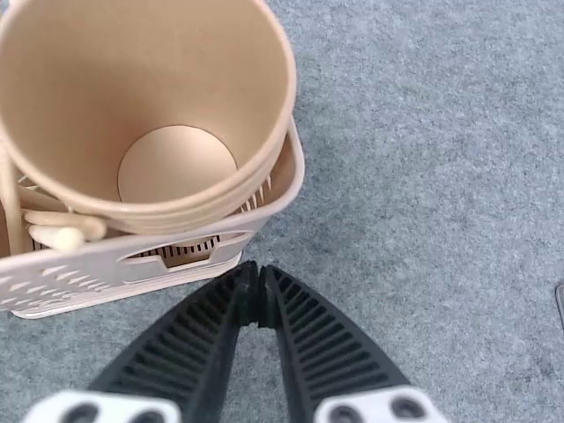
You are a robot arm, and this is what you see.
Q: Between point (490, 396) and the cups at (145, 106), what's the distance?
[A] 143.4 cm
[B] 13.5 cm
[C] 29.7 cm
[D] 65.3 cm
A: [C] 29.7 cm
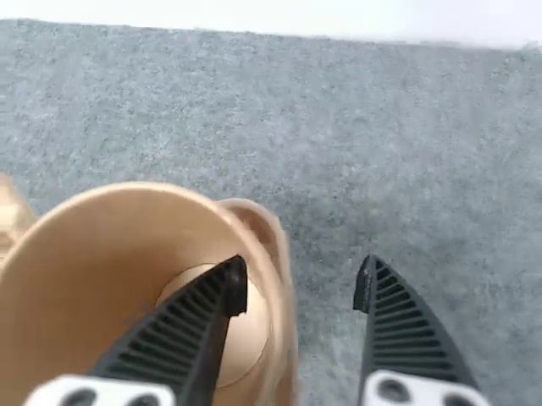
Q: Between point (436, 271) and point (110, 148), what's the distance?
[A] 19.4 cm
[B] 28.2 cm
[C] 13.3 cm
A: [B] 28.2 cm
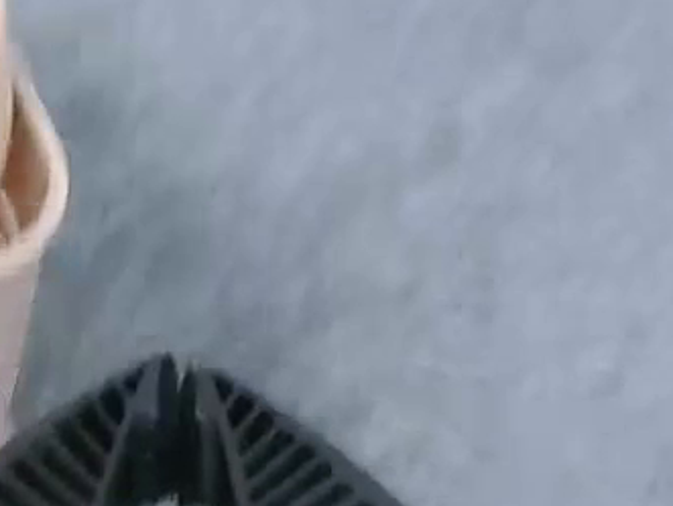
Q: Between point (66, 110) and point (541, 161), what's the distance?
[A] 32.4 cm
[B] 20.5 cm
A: [B] 20.5 cm
